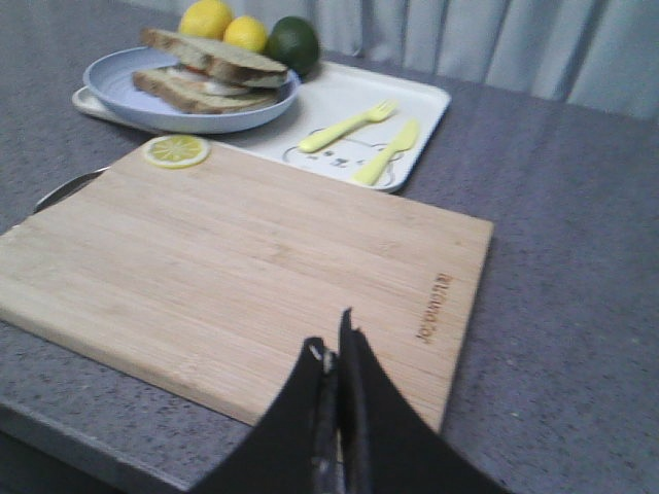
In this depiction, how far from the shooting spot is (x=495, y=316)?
14.42 inches

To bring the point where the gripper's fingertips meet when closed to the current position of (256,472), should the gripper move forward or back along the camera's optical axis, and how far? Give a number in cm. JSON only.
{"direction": "back", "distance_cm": 5.1}

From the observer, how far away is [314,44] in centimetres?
64.9

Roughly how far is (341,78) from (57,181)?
38.2cm

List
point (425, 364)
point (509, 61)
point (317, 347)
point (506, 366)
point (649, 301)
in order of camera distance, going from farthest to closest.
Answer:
point (509, 61), point (649, 301), point (506, 366), point (425, 364), point (317, 347)

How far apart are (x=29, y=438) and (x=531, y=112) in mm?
632

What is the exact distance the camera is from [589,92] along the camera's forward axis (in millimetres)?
674

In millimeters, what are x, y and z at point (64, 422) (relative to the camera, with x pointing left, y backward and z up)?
(142, -278, -102)

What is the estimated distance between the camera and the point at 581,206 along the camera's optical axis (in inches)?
19.46

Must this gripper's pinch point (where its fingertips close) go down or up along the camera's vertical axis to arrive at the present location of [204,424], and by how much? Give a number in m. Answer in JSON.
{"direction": "down", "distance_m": 0.073}

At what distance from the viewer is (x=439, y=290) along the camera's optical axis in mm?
357

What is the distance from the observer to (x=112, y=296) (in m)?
0.330

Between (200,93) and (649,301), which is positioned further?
(200,93)

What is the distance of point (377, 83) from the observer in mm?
673

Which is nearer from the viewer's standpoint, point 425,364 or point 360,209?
point 425,364

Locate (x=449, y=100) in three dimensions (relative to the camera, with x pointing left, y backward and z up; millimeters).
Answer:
(-153, -632, 167)

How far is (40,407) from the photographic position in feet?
0.929

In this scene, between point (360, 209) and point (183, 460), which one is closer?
point (183, 460)

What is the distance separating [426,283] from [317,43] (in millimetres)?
414

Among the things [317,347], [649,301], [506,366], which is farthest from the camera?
[649,301]

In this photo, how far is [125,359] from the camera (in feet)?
0.977

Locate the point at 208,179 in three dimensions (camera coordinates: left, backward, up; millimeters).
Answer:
(104, -446, 49)

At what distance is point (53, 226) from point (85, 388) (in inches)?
5.55

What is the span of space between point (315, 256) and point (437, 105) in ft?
1.132

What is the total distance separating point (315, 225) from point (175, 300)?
0.126 metres

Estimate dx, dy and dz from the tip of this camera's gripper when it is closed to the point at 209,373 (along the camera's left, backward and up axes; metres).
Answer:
(0.070, -0.175, -0.047)

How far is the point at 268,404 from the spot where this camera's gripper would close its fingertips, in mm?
175
